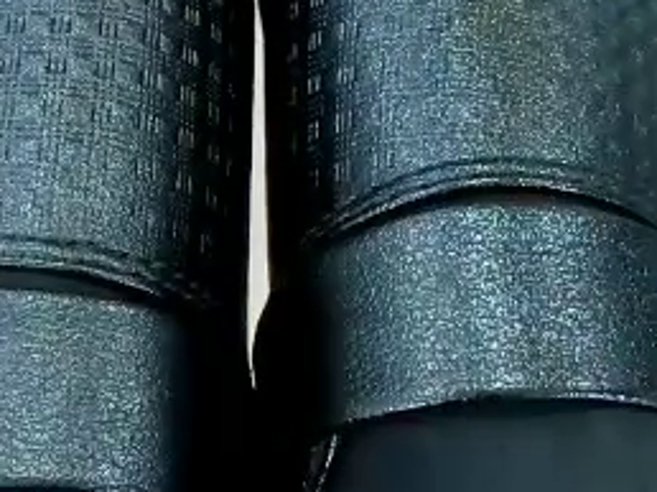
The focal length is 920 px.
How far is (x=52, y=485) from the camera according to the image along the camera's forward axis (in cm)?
9.3

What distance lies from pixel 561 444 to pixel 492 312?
0.017 meters

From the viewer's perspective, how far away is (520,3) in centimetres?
11.3

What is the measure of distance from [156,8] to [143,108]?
1.4cm

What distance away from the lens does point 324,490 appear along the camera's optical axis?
0.103 meters

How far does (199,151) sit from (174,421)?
0.118 feet

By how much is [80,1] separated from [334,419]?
0.201ft

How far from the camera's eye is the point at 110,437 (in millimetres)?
98

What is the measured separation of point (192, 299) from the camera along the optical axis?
11.2 centimetres

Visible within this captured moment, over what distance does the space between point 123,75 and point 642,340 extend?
7.1 cm

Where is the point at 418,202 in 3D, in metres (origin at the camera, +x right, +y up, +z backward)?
(0.011, 0.005, -0.109)

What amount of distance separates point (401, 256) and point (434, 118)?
0.058 feet

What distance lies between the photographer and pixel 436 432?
0.099 metres

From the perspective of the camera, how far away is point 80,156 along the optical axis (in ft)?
0.356

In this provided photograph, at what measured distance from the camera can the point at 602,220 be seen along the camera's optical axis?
0.108 meters

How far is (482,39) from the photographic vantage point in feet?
0.369

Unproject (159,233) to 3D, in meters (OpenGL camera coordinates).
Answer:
(-0.021, 0.002, -0.111)

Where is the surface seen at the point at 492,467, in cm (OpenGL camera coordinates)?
(1.8, -2.4, -9.6)
